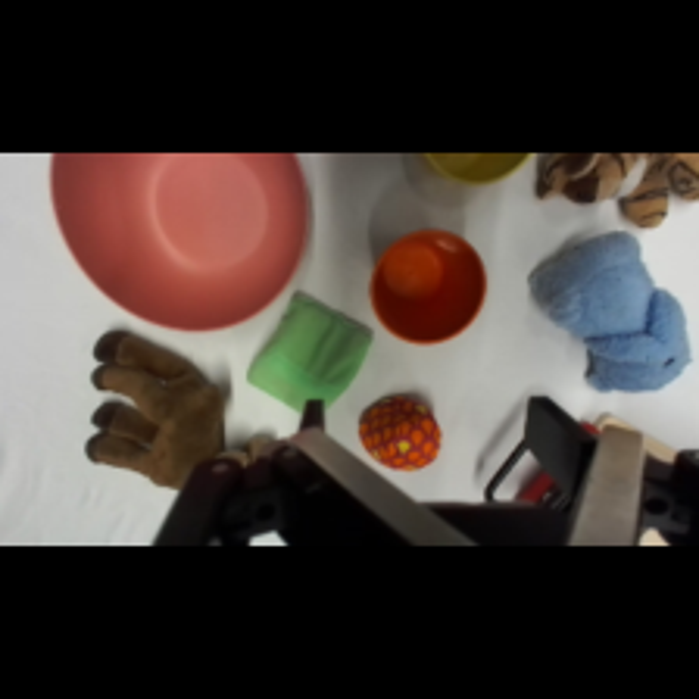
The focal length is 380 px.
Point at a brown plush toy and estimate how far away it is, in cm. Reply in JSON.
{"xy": [176, 422], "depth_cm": 32.1}
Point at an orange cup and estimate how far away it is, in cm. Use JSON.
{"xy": [432, 285], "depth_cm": 33.5}
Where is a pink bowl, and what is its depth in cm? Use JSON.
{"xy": [179, 241], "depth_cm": 32.3}
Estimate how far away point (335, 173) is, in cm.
31.0
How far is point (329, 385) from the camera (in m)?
0.319
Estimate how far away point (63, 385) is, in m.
0.367
